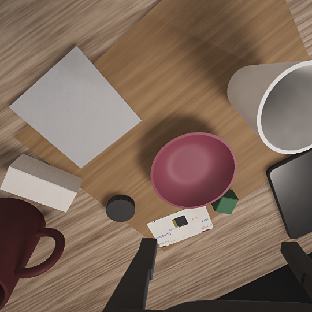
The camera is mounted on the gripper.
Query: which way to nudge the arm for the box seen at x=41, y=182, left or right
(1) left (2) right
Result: 1
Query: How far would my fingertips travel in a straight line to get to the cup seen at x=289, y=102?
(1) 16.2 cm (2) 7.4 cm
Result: 1
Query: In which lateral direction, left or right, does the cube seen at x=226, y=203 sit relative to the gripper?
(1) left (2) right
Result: 2
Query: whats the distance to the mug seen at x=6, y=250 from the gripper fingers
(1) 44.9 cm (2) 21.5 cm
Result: 2
